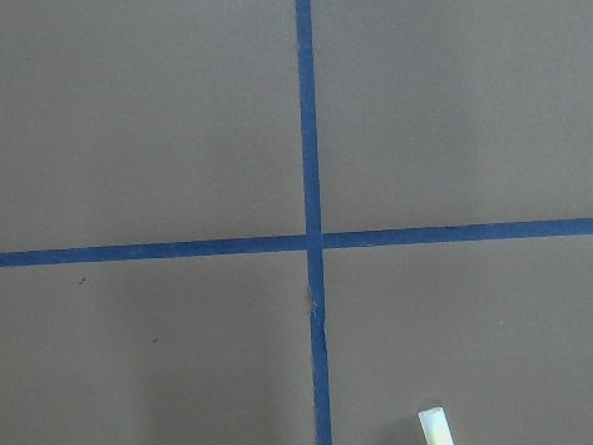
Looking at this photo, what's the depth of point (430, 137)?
It's roughly 38.2 centimeters from the lens.
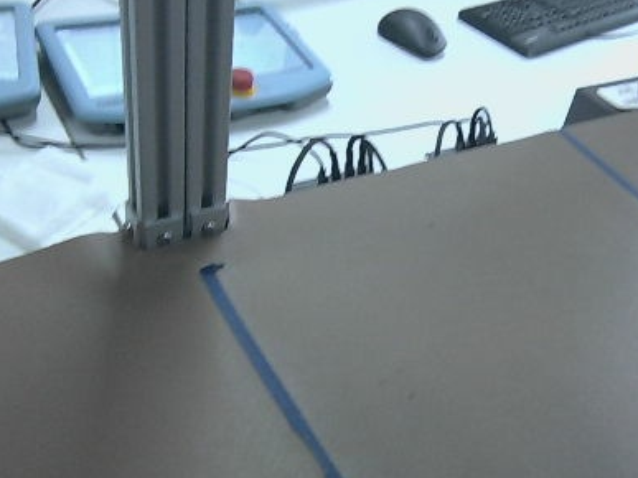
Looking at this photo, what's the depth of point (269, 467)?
It's roughly 43.0 centimeters from the lens.
